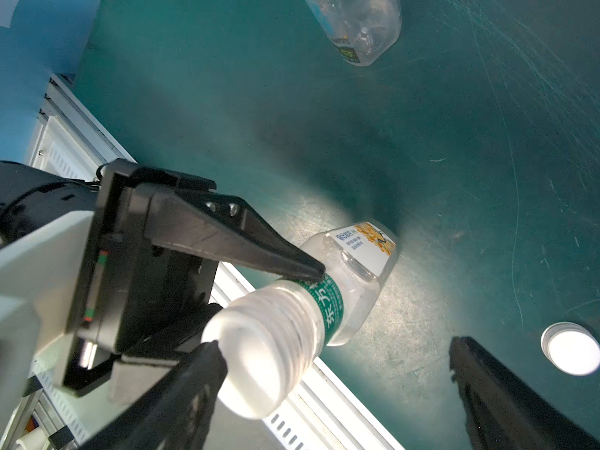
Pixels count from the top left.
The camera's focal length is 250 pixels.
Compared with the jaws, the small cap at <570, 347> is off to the right.
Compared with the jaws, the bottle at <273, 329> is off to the left.
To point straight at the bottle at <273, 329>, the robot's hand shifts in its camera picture up.
